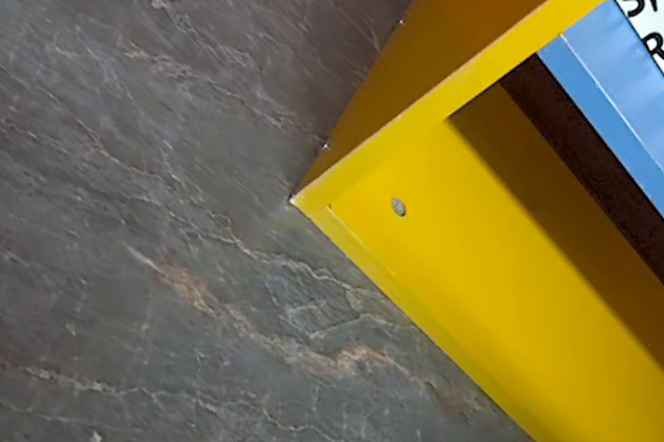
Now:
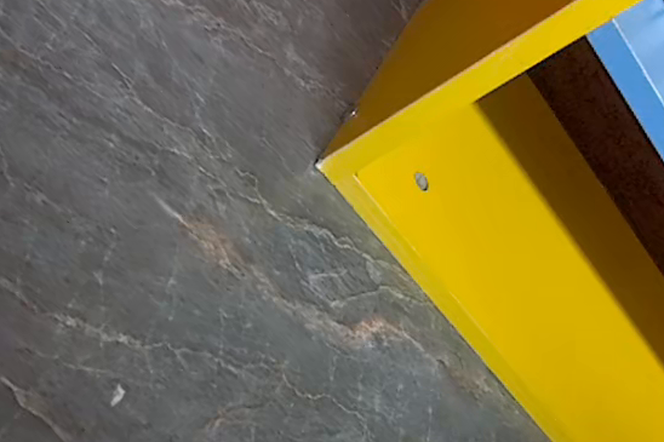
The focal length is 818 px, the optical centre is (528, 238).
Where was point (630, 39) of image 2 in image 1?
[582, 52]
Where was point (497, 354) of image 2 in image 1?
[486, 372]
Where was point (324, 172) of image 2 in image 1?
[298, 207]
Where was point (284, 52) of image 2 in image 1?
[252, 93]
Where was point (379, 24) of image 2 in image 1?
[351, 56]
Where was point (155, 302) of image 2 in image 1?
[129, 348]
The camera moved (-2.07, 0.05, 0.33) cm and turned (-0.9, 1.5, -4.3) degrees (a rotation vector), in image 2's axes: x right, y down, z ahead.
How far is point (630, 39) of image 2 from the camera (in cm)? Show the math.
Same point in image 1: (582, 52)
Lens distortion: small, but non-square pixels can throw off triangulation
Depth ≈ 30.0 cm
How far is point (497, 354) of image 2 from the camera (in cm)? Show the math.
Same point in image 1: (486, 372)
Lens distortion: small, but non-square pixels can throw off triangulation
Depth ≈ 40.7 cm
